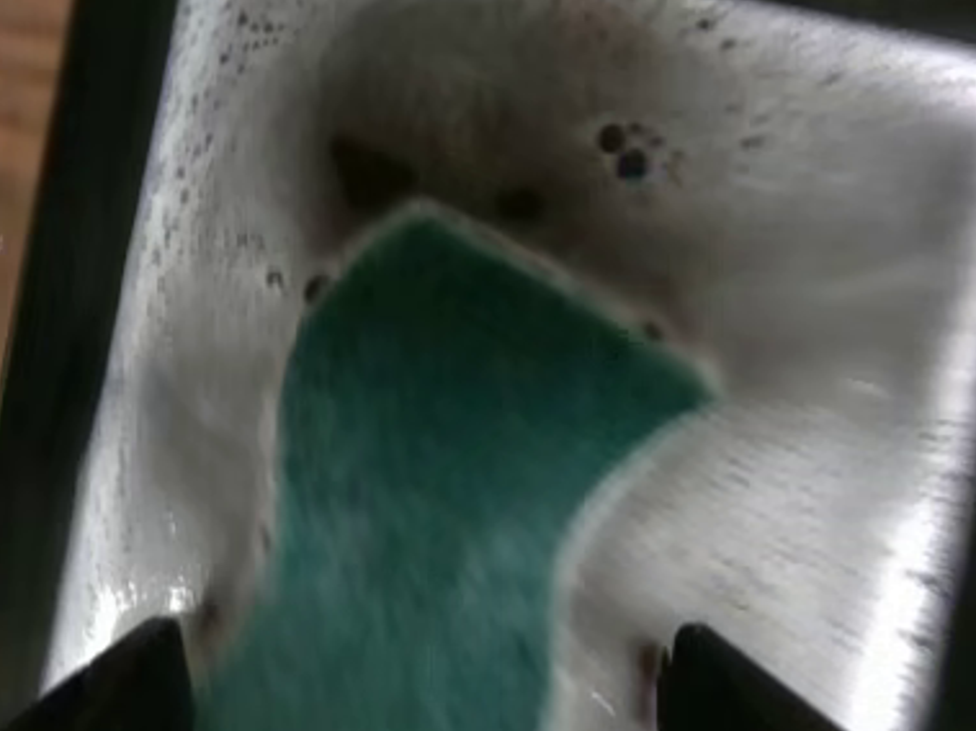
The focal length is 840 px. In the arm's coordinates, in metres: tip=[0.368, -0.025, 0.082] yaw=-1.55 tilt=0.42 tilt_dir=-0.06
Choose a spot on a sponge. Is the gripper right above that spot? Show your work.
Sponge: pixel (475, 395)
Where the gripper would land: (409, 547)
Gap right in the picture ≈ 0.012 m
Gap up in the picture ≈ 0.027 m
Picture right, in the arm's axes = (cos(yaw), sin(yaw)) = (cos(-1.55), sin(-1.55)) = (0.021, -1.000)
Picture up, in the arm's axes = (-sin(yaw), cos(yaw)) = (1.000, 0.021)
Move = gap right × picture right + gap up × picture up = 0.012 × (0.021, -1.000) + 0.027 × (1.000, 0.021) = (0.027, -0.011) m
New position = tip + move = (0.368, -0.025) + (0.027, -0.011) = (0.395, -0.036) m
Length of the move = √(0.027² + (-0.011)²) = 0.029 m
Lined up (within 0.02 m)? 0.029 ≥ 0.02, so no
